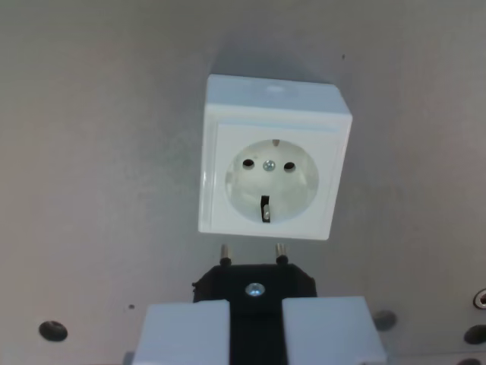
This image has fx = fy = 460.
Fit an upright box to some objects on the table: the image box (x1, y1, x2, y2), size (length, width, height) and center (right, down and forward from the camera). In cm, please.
- white power socket: [199, 75, 352, 240]; [6.0, 5.8, 5.2]; [1.1, -1.4, 21.6] cm

